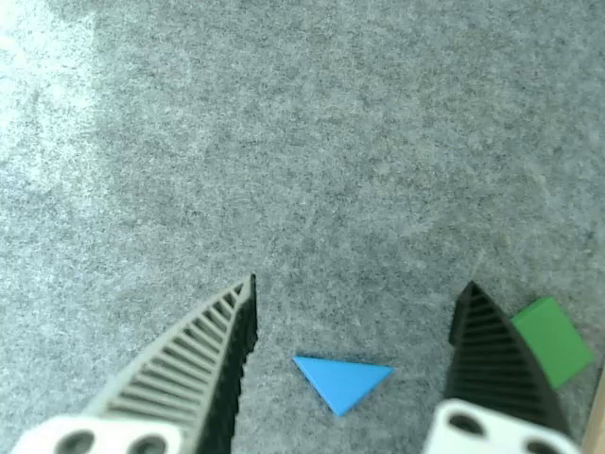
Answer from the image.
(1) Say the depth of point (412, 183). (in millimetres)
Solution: 195 millimetres
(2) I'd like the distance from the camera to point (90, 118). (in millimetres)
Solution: 186 millimetres
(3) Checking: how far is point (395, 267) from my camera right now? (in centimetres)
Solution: 19.4 centimetres
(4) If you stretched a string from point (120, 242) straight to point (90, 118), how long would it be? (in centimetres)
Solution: 5.5 centimetres
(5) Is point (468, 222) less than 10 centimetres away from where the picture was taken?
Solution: No
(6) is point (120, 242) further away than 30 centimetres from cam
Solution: No
